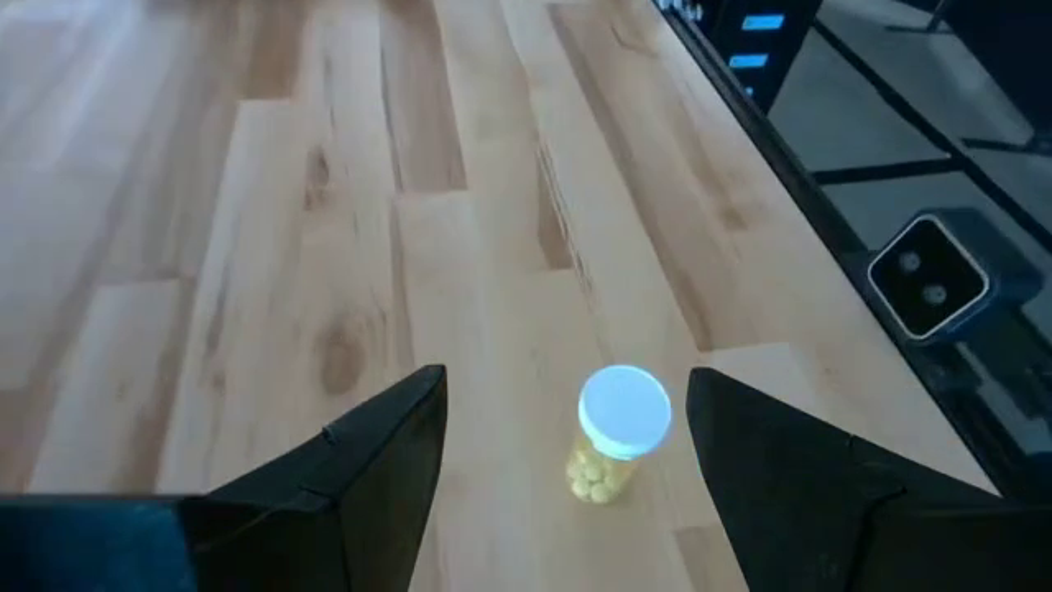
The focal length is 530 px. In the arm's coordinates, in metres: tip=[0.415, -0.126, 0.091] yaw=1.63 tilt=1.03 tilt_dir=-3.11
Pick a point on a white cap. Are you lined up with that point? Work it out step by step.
White cap: pixel (622, 431)
Spot straight below the gripper: (545, 537)
Offset right in the picture: about 0.018 m
Offset up in the picture: about 0.012 m
Picture right, in the arm's axes = (cos(yaw), sin(yaw)) = (cos(1.63), sin(1.63)) = (-0.059, 0.998)
Picture up, in the arm's axes = (-sin(yaw), cos(yaw)) = (-0.998, -0.059)
Move = offset right * picture right + offset up * picture up = 0.018 * (-0.059, 0.998) + 0.012 * (-0.998, -0.059) = (-0.013, 0.017) m
Target = tip + move = (0.415, -0.126) + (-0.013, 0.017) = (0.402, -0.109) m
Distance to move = sqrt((-0.013)^2 + 0.017^2) = 0.021 m
Lined up (within 0.02 m)? 0.021 >= 0.02, so no
